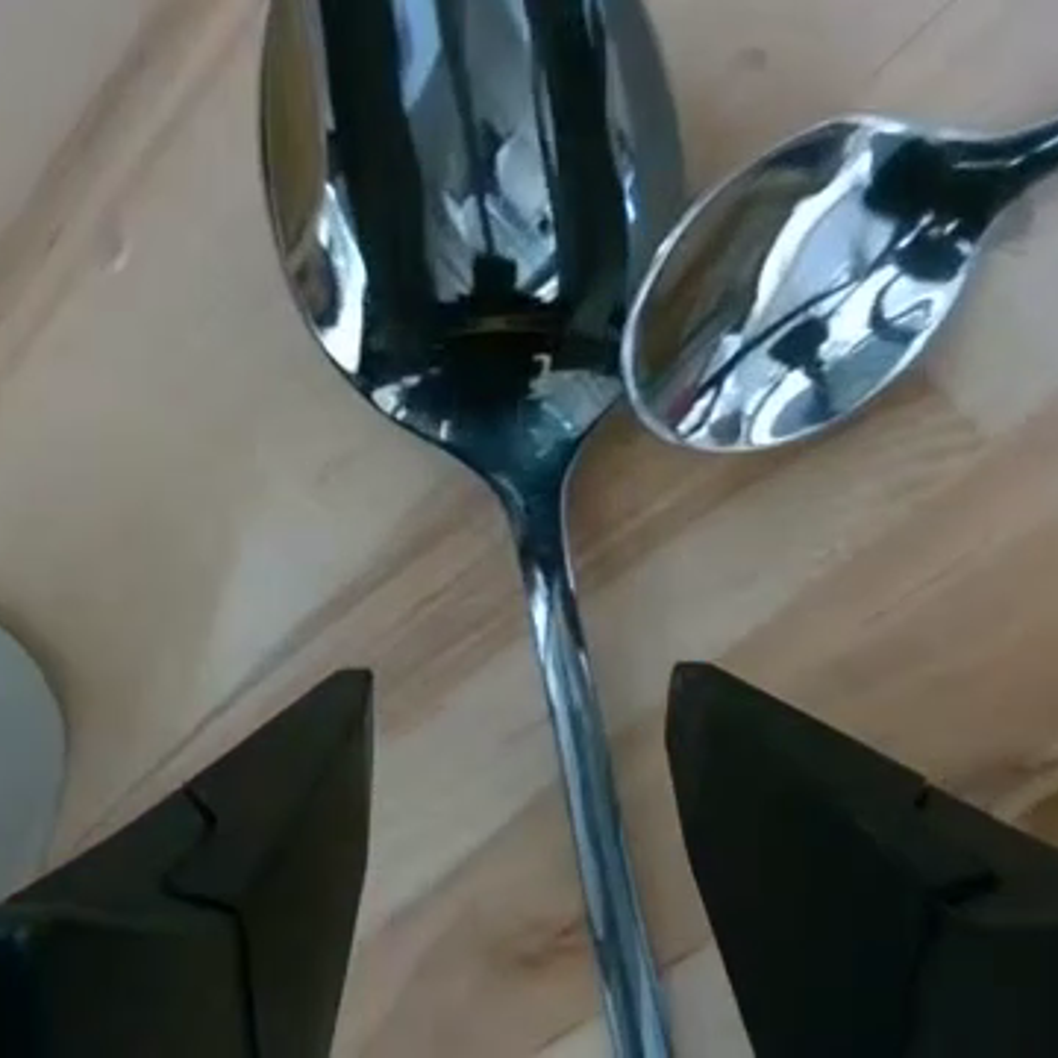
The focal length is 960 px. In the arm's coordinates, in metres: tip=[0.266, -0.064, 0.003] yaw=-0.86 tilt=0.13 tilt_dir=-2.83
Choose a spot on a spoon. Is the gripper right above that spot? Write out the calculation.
Spoon: at (812, 268)
Going straight down, the gripper lands at: (522, 642)
Gap right in the image ~ 0.027 m
Gap up in the image ~ 0.047 m
Image right, in the arm's axes = (cos(yaw), sin(yaw)) = (cos(-0.86), sin(-0.86)) = (0.652, -0.758)
Image up, in the arm's axes = (-sin(yaw), cos(yaw)) = (0.758, 0.652)
Move = gap right * image right + gap up * image up = 0.027 * (0.652, -0.758) + 0.047 * (0.758, 0.652) = (0.053, 0.010) m
Target = tip + move = (0.266, -0.064) + (0.053, 0.010) = (0.319, -0.054) m
Length of the move = sqrt(0.053**2 + 0.010**2) = 0.054 m
Lined up (within 0.02 m)? 0.054 >= 0.02, so no
